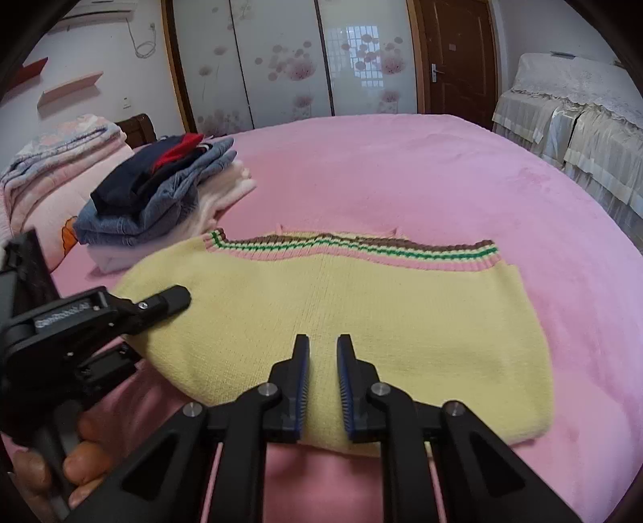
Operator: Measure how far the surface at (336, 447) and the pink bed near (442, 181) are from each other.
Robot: 393 mm
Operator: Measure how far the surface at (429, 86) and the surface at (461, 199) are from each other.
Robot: 2512 mm
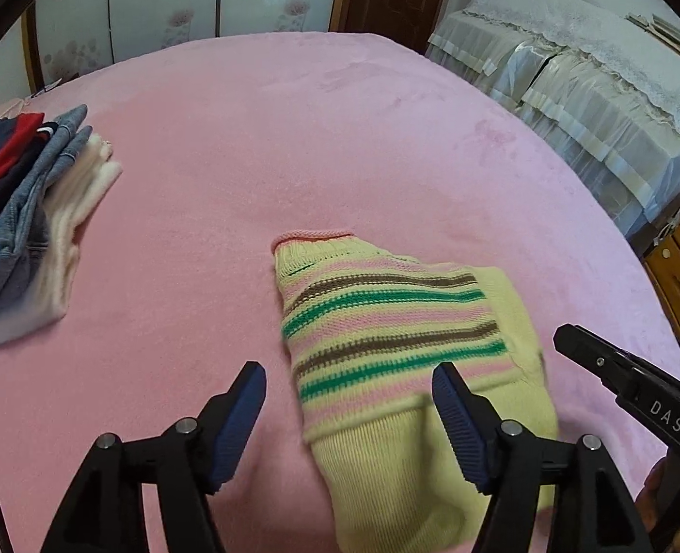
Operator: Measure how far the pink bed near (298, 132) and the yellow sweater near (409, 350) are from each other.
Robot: 359 mm
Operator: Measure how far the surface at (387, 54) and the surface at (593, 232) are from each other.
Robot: 850 mm
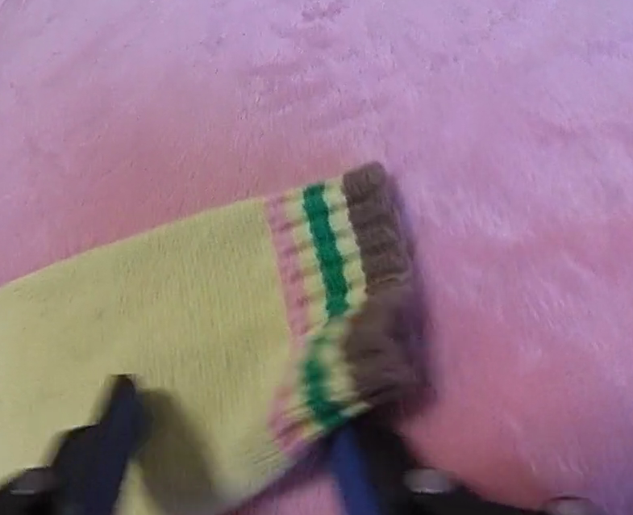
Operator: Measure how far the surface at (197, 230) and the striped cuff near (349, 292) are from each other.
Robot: 50 mm
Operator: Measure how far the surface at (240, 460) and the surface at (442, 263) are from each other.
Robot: 63 mm
